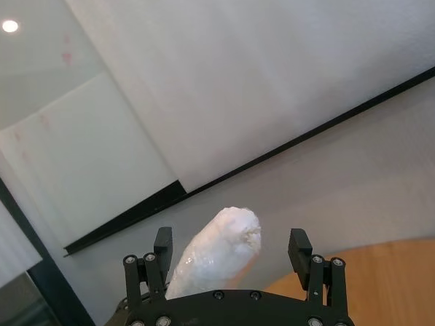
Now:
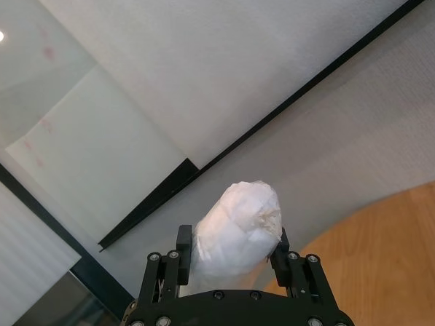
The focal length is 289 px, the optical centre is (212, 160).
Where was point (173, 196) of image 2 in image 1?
[155, 214]
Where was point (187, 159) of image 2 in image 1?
[177, 181]
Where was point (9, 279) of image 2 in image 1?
out of view
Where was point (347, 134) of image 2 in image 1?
[327, 186]
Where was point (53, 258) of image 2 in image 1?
[13, 255]
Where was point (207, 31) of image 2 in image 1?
[222, 74]
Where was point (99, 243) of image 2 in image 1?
[65, 248]
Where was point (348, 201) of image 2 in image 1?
[318, 247]
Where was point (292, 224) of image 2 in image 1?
[264, 260]
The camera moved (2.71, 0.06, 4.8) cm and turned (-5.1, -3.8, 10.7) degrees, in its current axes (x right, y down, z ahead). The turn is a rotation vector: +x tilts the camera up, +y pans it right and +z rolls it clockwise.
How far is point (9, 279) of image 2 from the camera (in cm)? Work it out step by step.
Match in image 1: out of view, so can't triangulate
Depth by eye: about 165.5 cm
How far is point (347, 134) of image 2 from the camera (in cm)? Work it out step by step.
Match in image 1: (327, 186)
Lens distortion: small
Without the rotation = (327, 186) rotated by (5.1, 3.8, -10.7) degrees = (350, 137)
Shift in x = 350 - 347 = 3 px, too small to triangulate
Depth by eye: about 48.2 cm
